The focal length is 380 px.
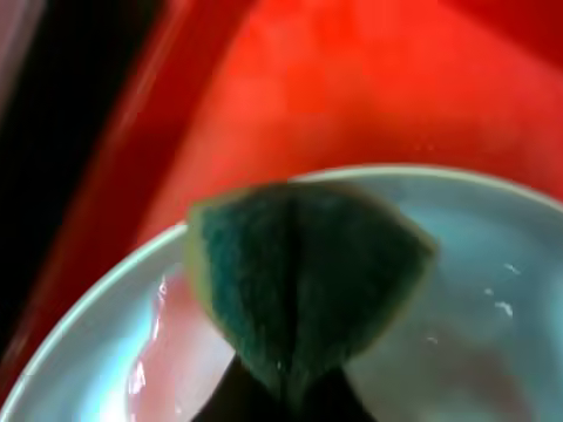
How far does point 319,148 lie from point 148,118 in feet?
0.150

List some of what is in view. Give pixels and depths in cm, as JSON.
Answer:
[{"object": "sponge", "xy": [305, 276], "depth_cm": 7.8}]

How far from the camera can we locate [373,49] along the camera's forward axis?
0.337 feet

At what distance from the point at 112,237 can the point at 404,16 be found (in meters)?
0.099

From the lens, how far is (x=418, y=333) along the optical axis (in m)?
0.102

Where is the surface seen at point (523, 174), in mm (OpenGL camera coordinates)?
(70, 11, -108)

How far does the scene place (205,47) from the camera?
9.9cm

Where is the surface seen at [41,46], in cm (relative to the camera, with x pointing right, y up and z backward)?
(-6.2, 4.3, -10.0)

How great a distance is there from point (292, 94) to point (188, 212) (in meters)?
0.043

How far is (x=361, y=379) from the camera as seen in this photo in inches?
4.07

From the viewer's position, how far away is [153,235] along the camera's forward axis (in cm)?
10.5

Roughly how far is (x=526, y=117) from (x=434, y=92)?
28mm

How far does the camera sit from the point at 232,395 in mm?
63

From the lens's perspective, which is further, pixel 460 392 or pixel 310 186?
pixel 460 392

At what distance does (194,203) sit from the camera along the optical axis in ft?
0.335

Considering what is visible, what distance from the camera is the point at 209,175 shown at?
0.342 feet

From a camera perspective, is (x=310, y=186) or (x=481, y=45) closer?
(x=310, y=186)
